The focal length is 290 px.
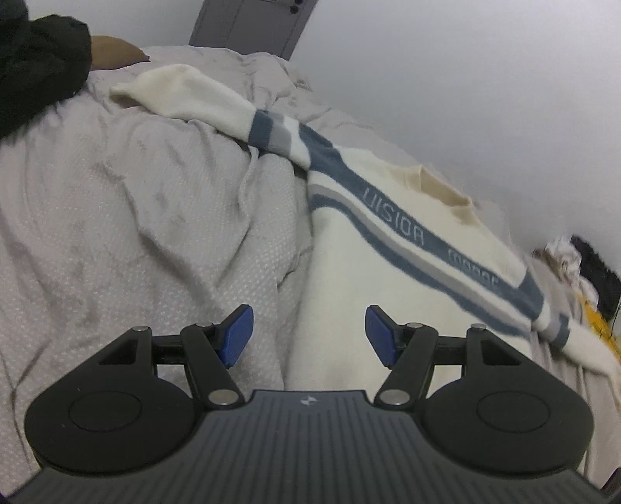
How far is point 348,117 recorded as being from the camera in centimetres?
86.9

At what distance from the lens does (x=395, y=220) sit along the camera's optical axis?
491mm

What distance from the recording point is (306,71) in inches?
49.66

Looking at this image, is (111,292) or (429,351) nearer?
(429,351)

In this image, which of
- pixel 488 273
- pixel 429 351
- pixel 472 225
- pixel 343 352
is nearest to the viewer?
pixel 429 351

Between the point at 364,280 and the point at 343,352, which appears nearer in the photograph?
the point at 343,352

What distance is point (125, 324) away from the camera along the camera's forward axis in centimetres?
18.4

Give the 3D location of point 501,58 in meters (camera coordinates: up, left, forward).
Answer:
(0.818, -0.805, 0.831)

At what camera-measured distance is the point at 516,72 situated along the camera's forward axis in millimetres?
824

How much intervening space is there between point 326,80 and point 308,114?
0.72 meters

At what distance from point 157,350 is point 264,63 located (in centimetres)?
91.3

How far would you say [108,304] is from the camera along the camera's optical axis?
18.7cm

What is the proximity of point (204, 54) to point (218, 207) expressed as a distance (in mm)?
831

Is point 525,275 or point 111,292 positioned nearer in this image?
point 111,292

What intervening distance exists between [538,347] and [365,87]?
1.23 meters

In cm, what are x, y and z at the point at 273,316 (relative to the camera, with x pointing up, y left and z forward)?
(-5.8, 3.5, 24.6)

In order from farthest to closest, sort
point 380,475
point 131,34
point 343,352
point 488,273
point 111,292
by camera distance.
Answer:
point 131,34
point 488,273
point 343,352
point 111,292
point 380,475

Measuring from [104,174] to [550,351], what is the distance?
2.797 ft

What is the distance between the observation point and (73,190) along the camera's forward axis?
24.3cm

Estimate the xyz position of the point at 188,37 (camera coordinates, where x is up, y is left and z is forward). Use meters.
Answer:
(1.438, 0.844, 1.431)

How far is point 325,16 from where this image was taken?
3.565ft

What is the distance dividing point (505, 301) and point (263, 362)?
1.530 ft

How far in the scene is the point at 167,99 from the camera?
444 mm
